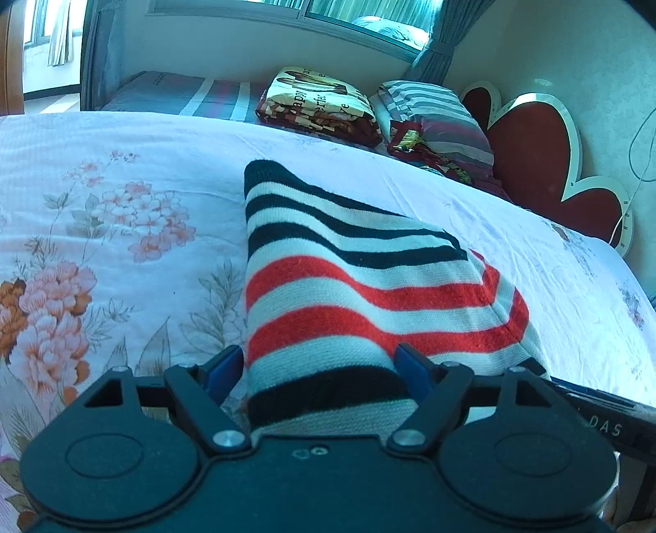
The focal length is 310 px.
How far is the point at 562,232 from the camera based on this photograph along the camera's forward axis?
561 millimetres

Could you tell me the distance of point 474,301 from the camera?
19.8 cm

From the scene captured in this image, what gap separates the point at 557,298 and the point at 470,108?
1720 mm

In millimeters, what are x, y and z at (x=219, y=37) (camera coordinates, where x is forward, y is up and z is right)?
(1187, 1285, -533)

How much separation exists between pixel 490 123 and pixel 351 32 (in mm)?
942

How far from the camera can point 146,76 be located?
115.4cm

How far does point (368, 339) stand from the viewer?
13.7cm

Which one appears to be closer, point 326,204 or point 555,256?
point 326,204

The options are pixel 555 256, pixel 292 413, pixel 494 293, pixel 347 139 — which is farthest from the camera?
pixel 347 139

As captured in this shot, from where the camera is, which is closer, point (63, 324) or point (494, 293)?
point (63, 324)

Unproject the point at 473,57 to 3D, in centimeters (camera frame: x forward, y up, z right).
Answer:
(135.2, 138.6, 96.9)

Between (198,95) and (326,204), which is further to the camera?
(198,95)

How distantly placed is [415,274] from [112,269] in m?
0.209

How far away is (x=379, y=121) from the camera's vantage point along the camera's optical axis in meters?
1.306

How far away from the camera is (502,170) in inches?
52.60

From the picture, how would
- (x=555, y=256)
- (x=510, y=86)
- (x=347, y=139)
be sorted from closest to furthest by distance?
(x=555, y=256) < (x=347, y=139) < (x=510, y=86)

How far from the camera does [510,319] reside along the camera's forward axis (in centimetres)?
19.4

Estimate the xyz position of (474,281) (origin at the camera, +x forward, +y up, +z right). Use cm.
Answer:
(20.8, -0.2, 11.6)

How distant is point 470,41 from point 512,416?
6.890 feet

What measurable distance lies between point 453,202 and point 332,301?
344 millimetres

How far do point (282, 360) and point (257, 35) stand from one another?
1755 millimetres

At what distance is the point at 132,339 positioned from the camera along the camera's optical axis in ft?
0.489

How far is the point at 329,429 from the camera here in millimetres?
104
